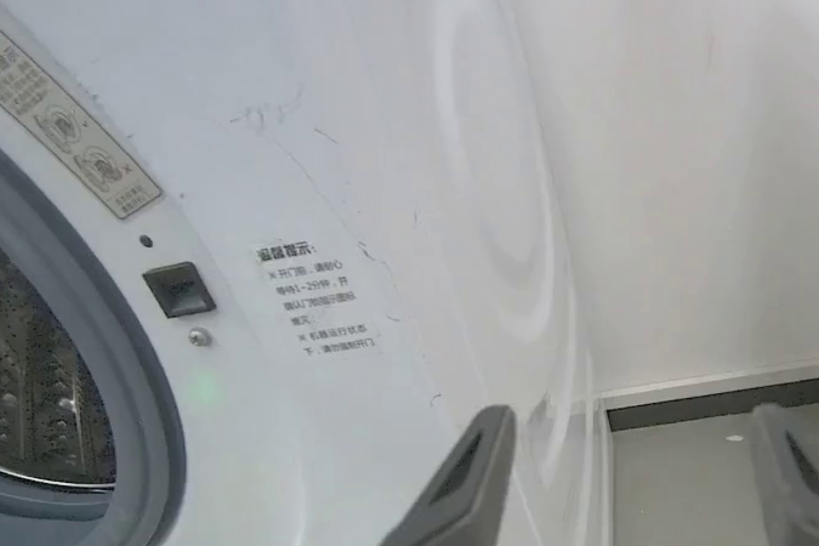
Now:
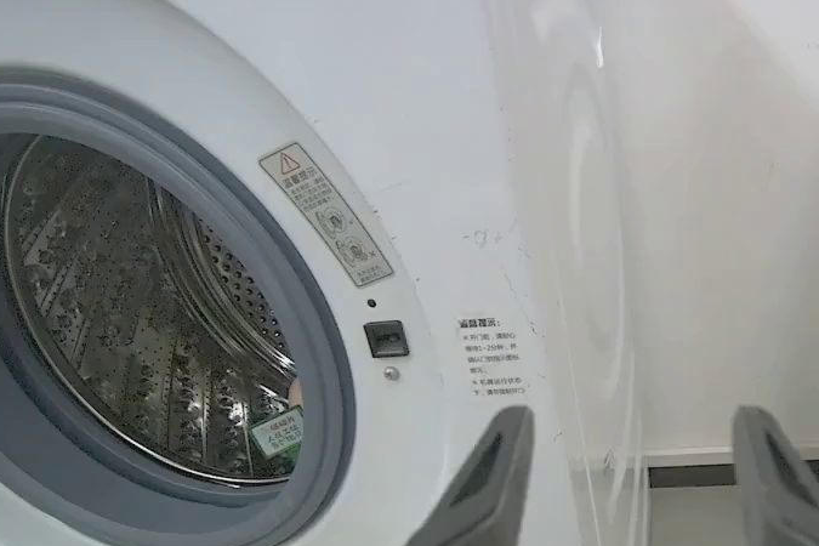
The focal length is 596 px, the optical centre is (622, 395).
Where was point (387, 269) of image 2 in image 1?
[153, 190]
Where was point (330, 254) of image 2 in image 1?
[71, 176]
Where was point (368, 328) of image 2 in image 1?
[150, 277]
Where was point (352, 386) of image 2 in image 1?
[157, 360]
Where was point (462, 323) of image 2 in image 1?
[264, 254]
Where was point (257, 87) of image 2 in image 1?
out of view
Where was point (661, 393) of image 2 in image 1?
[611, 327]
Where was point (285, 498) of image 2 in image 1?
[116, 510]
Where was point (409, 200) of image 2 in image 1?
[136, 71]
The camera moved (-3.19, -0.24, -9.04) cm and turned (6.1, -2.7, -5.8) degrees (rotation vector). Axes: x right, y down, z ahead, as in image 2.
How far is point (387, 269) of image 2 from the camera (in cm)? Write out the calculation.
In image 1: (153, 190)
Lens distortion: too large to triangulate
Depth by eye ≈ 33.0 cm
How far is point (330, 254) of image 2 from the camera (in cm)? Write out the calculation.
In image 1: (71, 176)
Lens distortion: too large to triangulate
Depth by eye ≈ 32.9 cm
